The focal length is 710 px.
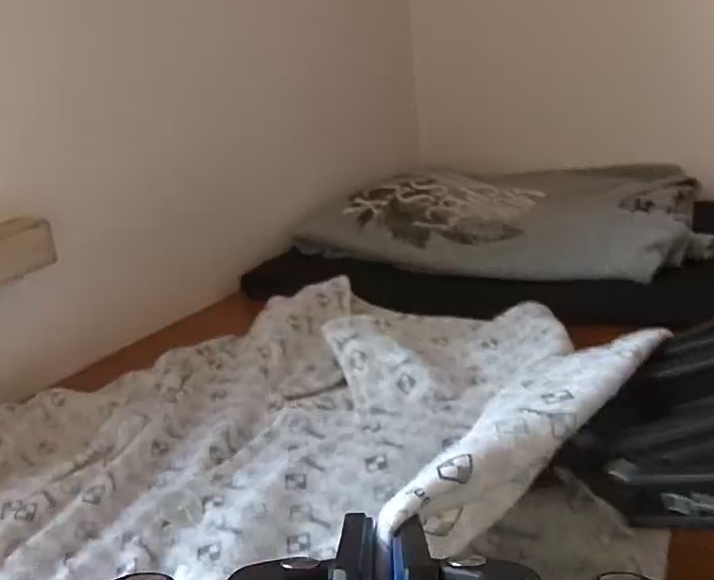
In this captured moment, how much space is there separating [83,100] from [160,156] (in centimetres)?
8.2

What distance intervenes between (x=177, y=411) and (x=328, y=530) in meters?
0.130

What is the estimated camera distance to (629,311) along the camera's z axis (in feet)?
1.460

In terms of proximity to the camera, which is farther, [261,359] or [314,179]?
[314,179]

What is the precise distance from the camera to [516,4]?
0.752 m

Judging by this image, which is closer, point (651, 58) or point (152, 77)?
point (152, 77)

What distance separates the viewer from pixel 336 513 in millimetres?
282

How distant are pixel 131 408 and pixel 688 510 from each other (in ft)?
0.953

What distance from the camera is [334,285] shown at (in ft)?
1.606

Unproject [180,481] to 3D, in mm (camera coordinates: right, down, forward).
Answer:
(-80, 84, 302)

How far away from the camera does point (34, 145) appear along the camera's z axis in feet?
1.350

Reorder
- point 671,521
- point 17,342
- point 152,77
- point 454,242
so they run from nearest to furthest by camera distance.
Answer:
point 671,521 < point 17,342 < point 152,77 < point 454,242

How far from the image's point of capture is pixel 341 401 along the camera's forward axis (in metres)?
0.373

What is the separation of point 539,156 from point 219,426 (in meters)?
0.573

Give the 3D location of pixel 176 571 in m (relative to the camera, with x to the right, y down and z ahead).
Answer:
(-0.069, 0.104, 0.244)

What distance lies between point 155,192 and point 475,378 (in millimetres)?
276

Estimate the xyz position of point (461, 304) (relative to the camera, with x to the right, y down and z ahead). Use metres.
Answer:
(0.074, 0.010, 0.497)

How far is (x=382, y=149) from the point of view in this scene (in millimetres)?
789

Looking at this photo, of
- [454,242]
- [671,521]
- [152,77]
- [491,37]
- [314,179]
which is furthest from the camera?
[491,37]

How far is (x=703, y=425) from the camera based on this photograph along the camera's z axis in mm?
185

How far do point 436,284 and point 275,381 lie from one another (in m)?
0.173

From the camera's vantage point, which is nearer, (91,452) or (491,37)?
(91,452)

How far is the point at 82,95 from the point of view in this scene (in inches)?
17.31
